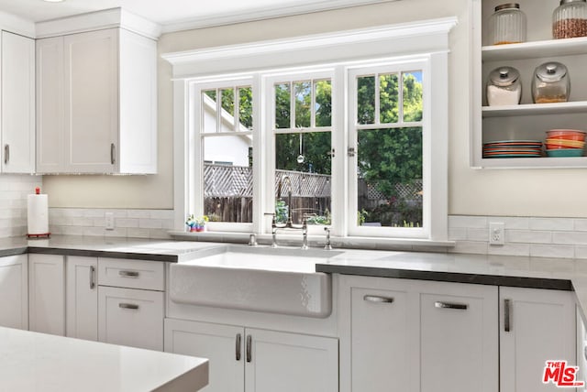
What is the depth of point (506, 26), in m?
2.553
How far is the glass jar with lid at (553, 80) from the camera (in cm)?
246.7
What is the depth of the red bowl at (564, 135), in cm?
242.6
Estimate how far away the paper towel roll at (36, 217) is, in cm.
366.0
